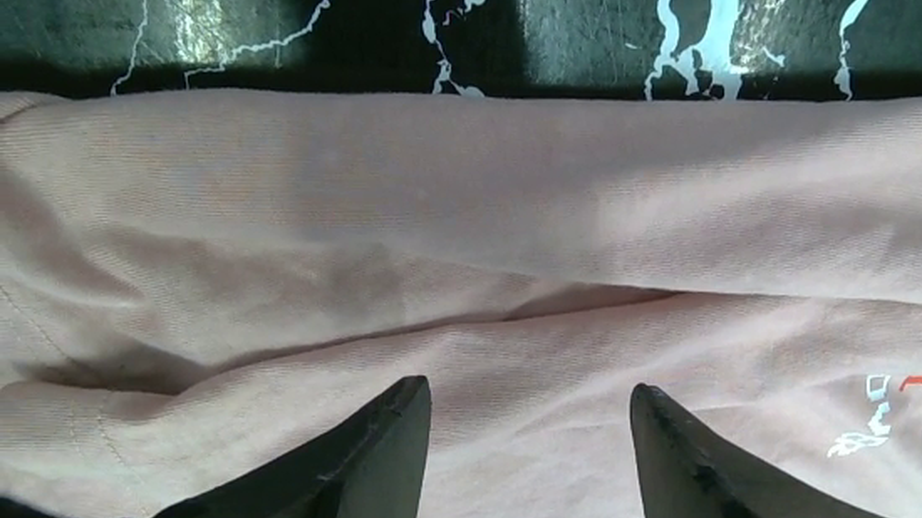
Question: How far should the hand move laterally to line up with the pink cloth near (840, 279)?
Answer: Roughly 0.078 m right for the pink cloth near (840, 279).

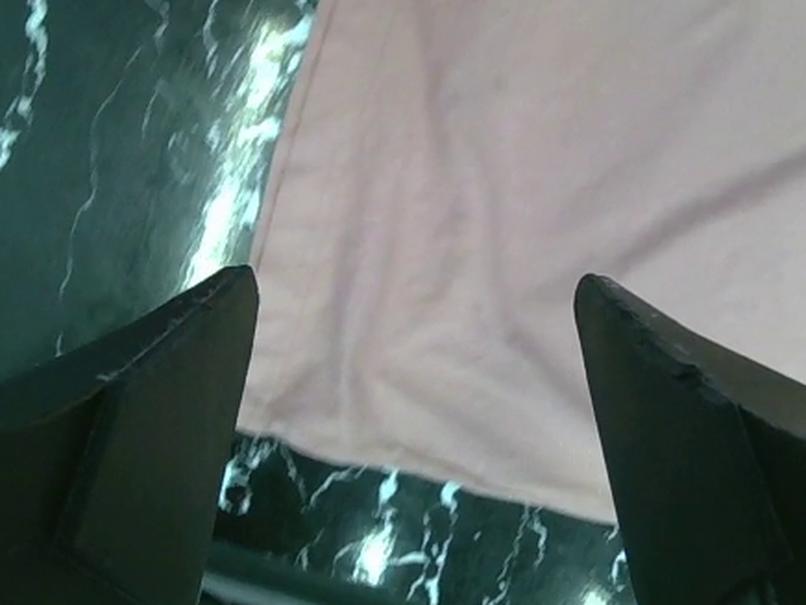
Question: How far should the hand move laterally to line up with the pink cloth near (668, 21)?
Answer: Roughly 0.108 m right for the pink cloth near (668, 21).

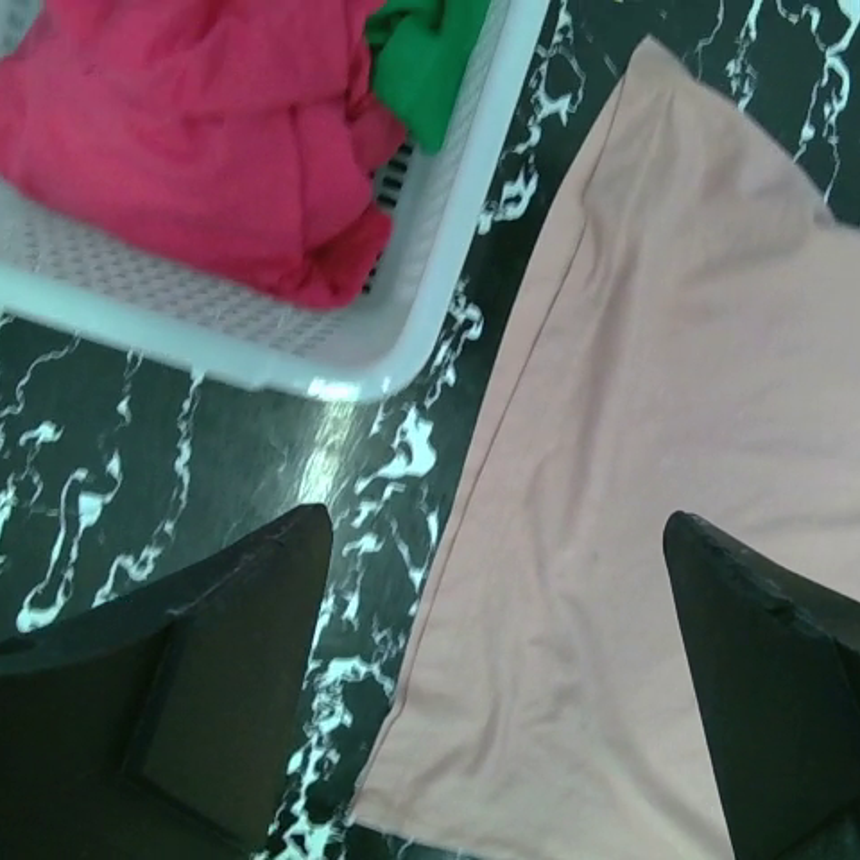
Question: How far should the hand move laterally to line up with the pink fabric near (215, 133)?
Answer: Roughly 0.118 m left for the pink fabric near (215, 133).

